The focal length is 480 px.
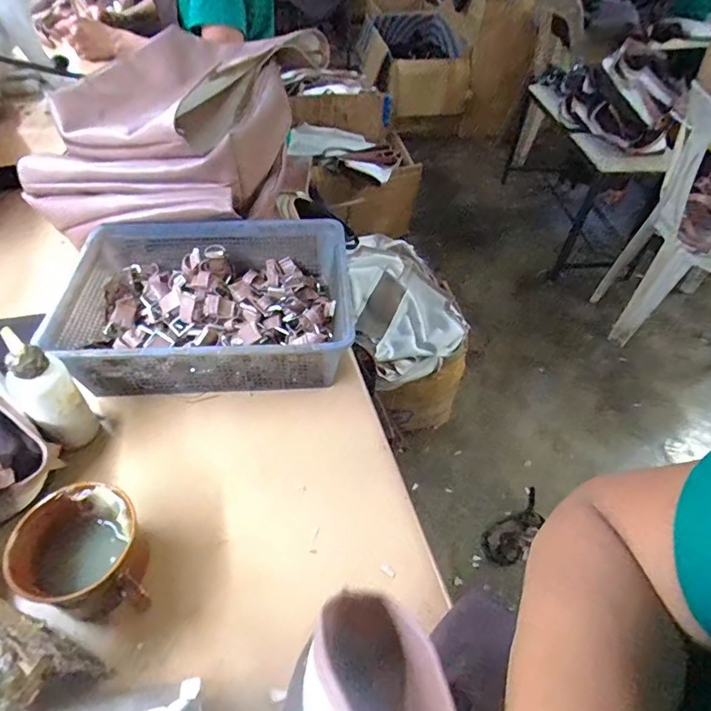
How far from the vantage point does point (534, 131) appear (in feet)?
7.678

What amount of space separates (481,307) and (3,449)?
1.489m

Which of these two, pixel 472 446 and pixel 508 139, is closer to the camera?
pixel 472 446

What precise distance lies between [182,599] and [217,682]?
71 mm

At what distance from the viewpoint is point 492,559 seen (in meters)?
1.184

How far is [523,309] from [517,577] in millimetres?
949

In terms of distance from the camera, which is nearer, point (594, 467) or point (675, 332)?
point (594, 467)

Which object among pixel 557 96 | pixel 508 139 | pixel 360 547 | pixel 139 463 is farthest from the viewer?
pixel 508 139

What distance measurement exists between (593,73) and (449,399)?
1.319m

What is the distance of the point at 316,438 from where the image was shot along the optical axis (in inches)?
19.60

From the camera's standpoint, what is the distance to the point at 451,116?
262.1 cm

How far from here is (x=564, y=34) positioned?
87.36 inches

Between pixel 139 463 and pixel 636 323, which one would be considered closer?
pixel 139 463

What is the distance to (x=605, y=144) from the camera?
5.487 ft

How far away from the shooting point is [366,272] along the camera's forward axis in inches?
48.06

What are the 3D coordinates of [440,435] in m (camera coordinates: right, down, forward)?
(0.241, 0.229, 1.374)

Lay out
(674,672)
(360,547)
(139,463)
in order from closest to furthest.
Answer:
(674,672)
(360,547)
(139,463)

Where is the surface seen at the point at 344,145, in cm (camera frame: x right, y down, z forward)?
(-4.5, -89.3, 205.8)

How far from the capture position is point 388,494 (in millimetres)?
458

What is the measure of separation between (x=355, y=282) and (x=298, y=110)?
3.968 feet

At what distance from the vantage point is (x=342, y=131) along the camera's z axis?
2.053m

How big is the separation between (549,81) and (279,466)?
92.39 inches

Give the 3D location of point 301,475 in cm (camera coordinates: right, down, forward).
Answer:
(-5.2, 11.6, 46.8)
